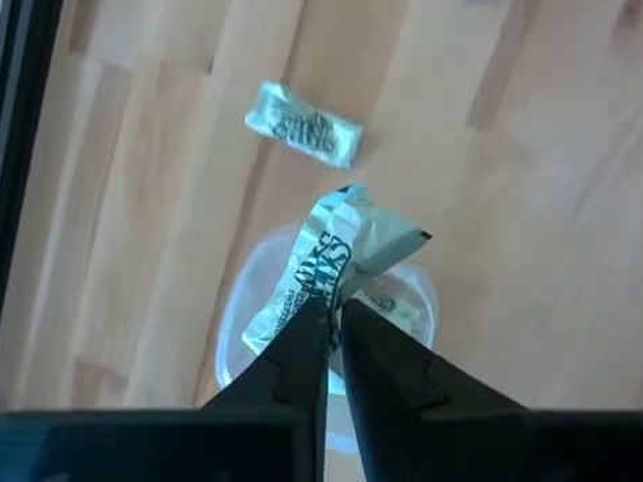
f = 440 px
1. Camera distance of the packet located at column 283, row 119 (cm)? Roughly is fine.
Estimated at 22cm.
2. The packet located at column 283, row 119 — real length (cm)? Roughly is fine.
5cm end to end.
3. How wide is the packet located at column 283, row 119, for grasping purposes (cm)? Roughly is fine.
I'd put it at 2cm.
